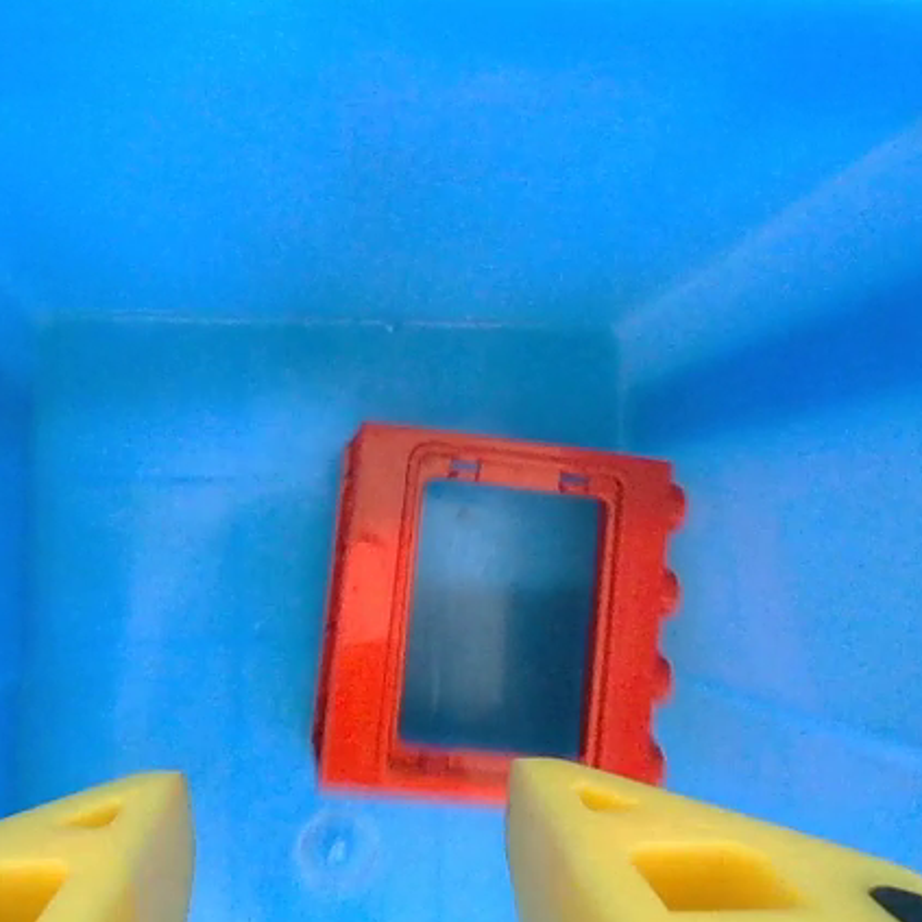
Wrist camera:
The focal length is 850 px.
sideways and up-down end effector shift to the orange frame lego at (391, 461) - right by 1 centimeter, up by 1 centimeter
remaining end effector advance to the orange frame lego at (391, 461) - 7 centimeters
